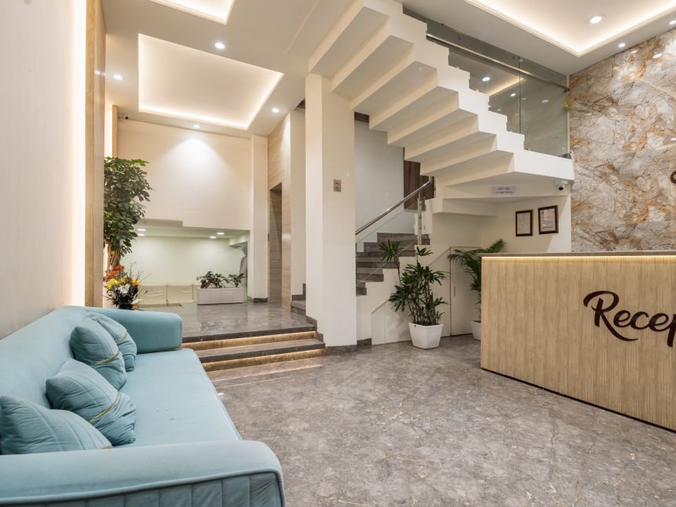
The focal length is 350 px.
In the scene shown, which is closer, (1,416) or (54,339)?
(1,416)

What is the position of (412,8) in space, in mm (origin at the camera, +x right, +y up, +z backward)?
(841, 2753, -3955)

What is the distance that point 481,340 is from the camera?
404cm

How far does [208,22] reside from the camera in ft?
13.9

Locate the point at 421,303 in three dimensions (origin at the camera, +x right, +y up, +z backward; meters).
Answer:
(1.26, -0.76, -5.31)

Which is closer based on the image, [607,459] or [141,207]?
[607,459]

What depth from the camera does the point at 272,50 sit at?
15.4ft

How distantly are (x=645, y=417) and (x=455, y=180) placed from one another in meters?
3.60

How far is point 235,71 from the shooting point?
5707 mm

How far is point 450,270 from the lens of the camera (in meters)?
5.98

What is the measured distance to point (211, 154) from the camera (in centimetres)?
778

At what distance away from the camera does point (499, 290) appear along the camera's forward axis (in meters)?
3.93

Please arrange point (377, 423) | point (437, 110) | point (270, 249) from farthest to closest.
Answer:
point (270, 249)
point (437, 110)
point (377, 423)

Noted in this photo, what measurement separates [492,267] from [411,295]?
1445 millimetres

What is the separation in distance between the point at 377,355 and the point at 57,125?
13.1 feet

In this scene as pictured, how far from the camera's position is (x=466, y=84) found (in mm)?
4056

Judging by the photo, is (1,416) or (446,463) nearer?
(1,416)

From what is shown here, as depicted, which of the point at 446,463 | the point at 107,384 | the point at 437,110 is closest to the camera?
the point at 107,384

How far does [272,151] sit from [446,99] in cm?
447

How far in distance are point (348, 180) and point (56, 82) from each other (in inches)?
128

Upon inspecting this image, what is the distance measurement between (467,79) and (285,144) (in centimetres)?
378

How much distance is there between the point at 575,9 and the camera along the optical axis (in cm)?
439

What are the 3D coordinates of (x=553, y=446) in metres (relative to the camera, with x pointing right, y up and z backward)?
(1.44, -1.29, -2.34)
